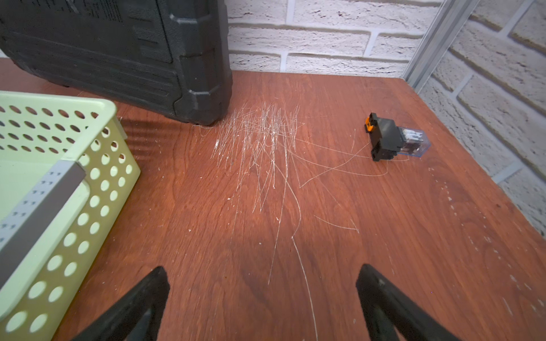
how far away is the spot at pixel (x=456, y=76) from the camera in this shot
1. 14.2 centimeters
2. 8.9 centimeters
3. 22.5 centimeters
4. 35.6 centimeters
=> 4
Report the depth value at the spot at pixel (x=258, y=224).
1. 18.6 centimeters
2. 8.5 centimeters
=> 1
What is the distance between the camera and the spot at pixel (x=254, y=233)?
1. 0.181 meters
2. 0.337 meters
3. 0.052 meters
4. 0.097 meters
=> 1
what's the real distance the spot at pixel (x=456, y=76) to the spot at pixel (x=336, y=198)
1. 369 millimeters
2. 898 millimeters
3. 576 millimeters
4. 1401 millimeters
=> 1
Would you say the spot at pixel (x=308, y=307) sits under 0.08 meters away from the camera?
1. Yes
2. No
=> 2
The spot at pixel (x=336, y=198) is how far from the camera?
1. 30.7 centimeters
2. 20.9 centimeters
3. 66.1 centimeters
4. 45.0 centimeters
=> 2
